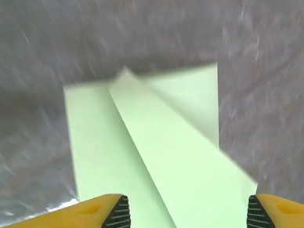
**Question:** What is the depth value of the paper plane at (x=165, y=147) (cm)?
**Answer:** 16.8 centimeters

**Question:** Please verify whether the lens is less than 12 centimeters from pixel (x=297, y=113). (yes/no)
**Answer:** no

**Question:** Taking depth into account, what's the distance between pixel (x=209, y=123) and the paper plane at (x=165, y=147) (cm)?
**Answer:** 3.7 centimeters

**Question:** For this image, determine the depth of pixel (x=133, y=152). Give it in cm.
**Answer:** 15.8 centimeters

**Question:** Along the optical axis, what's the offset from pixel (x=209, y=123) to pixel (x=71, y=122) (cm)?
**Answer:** -5.2 centimeters

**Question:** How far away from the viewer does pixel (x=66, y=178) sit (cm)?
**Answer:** 14.0 centimeters

